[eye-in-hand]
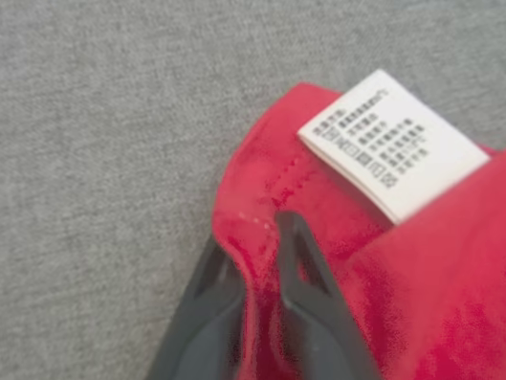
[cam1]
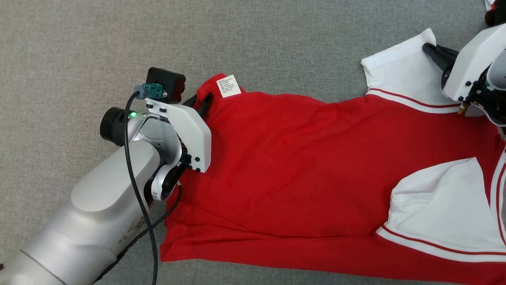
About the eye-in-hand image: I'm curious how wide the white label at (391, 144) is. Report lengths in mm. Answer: 31 mm, roughly.
